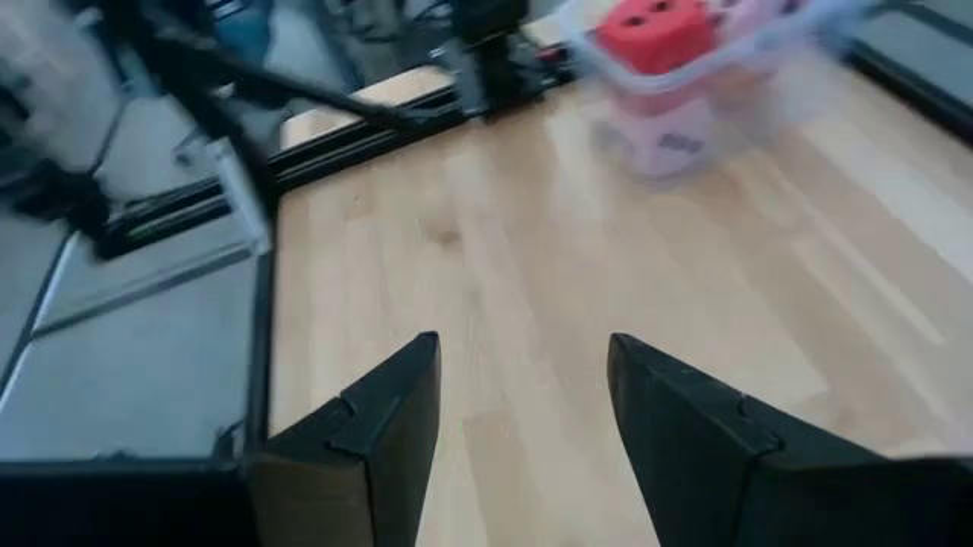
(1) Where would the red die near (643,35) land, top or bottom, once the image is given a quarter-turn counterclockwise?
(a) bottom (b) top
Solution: b
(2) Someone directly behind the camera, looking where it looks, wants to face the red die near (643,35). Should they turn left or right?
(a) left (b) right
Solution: b
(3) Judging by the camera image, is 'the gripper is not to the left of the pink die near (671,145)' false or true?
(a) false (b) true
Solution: a
